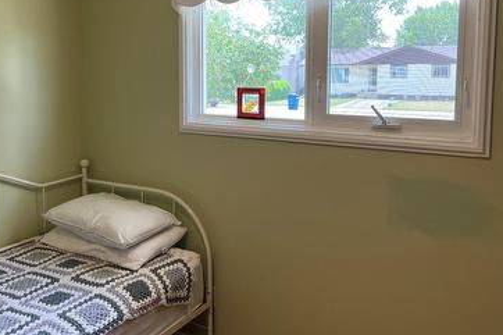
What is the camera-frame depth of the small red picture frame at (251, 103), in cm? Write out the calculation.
Edge pixels: (251, 86), (251, 119)
Actual size across the view ≈ 16.6 cm
Apparent size = 119 - 86 = 33 px
Focal length ≈ 490 px
Depth = focal length · actual size / apparent size = 490 · 16.6 / 33 = 246.5 cm
